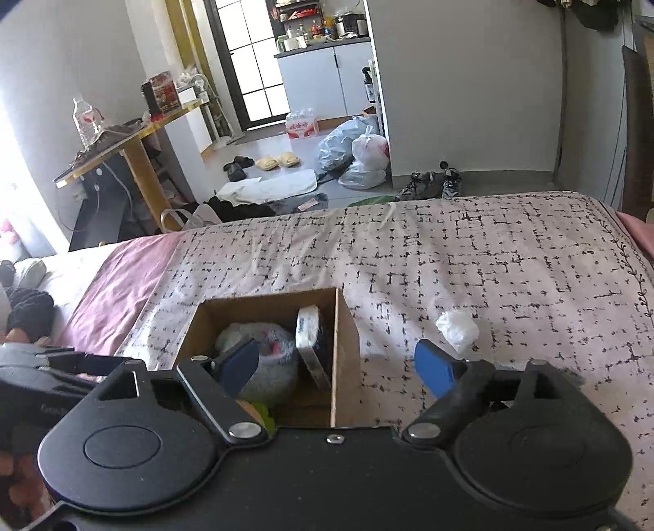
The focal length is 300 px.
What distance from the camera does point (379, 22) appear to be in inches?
37.72

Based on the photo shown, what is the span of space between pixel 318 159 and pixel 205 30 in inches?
88.44

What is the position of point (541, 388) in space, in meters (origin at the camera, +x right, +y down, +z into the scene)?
(0.061, 0.035, 0.070)

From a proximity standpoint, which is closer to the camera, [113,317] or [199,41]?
[113,317]

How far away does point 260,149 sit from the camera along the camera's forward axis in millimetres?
2391

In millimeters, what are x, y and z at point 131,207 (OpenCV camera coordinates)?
(-900, -277, 1111)

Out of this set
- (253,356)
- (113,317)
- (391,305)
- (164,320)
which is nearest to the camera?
(253,356)

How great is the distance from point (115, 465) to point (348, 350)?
0.226 meters

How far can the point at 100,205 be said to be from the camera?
1040 mm

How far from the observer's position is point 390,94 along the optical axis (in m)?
1.189

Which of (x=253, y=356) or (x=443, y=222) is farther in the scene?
(x=443, y=222)

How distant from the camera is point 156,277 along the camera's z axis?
54.8 centimetres

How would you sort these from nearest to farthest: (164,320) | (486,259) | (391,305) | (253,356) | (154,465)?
(154,465) → (253,356) → (391,305) → (486,259) → (164,320)

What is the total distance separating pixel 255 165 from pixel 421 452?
7.475ft

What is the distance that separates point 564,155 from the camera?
1.143 meters

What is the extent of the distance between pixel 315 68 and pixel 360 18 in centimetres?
63.4

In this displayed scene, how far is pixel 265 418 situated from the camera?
0.250m

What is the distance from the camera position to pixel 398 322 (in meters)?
0.353

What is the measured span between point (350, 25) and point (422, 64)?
1.485 m

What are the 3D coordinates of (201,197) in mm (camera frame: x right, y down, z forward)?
(-810, -440, 1693)

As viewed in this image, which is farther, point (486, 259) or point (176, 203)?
point (176, 203)

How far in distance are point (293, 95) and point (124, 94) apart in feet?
4.849

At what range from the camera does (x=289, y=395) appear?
0.268 m
